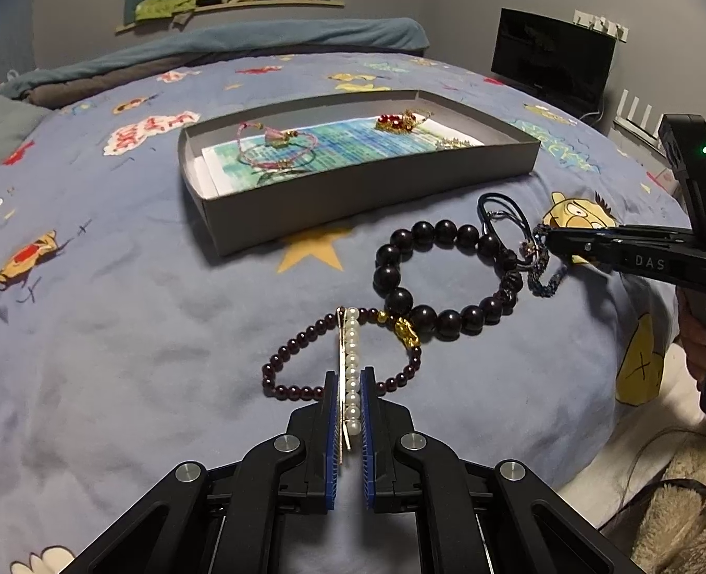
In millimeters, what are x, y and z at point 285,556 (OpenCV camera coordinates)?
(-25, 99, 86)

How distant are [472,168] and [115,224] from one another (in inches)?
10.91

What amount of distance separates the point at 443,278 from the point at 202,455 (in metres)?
0.154

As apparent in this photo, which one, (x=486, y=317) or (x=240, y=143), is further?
(x=240, y=143)

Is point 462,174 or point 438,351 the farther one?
point 462,174

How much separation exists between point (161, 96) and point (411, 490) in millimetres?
787

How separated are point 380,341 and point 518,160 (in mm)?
214

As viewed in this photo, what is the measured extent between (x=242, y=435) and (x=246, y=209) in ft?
0.354

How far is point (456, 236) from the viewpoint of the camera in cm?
19.4

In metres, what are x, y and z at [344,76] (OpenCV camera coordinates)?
(-0.019, -0.462, 0.595)

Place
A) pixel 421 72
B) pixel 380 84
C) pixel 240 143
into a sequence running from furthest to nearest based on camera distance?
1. pixel 421 72
2. pixel 380 84
3. pixel 240 143

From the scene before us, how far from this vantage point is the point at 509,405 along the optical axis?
0.441 feet

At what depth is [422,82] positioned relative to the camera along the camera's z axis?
1.992ft

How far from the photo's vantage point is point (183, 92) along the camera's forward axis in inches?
20.91

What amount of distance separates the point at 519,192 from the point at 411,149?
108 millimetres

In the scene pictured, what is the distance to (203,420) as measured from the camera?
116 mm

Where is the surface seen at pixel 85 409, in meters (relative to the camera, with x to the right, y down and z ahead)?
(-0.121, 0.053, 0.099)

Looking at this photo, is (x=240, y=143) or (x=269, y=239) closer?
(x=269, y=239)

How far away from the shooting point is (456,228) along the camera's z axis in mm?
192

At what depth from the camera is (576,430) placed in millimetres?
124

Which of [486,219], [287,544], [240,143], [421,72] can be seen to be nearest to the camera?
[287,544]

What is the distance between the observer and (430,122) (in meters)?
0.350

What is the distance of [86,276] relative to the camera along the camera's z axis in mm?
143
